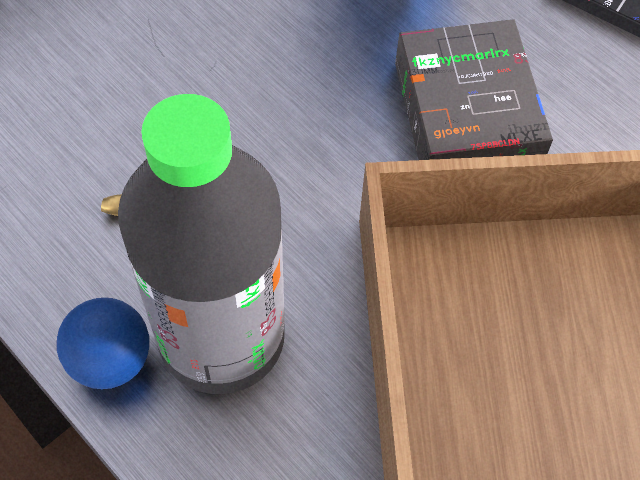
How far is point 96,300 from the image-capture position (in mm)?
472

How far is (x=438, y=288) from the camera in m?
0.52

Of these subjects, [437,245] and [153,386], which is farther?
[437,245]

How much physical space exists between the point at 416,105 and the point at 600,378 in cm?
16.9

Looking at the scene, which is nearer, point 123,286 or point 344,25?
point 123,286

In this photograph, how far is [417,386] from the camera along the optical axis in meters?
0.49

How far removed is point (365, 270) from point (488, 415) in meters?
0.09

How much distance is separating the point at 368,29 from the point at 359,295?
0.564ft

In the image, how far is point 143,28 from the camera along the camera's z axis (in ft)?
1.95

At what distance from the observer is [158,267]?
37.9 cm

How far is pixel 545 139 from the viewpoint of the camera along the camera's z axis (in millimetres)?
528

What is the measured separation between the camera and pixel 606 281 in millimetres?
519

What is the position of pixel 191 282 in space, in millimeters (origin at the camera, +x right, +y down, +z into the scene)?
(-48, 16, 380)

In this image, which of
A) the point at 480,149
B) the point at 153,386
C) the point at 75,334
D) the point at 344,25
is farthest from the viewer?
the point at 344,25

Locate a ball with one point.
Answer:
[103, 343]

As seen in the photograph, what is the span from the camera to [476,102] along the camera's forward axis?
0.54 m

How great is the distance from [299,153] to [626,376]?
0.674 feet

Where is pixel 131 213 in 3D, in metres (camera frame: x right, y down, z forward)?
(-0.070, -0.010, 0.380)
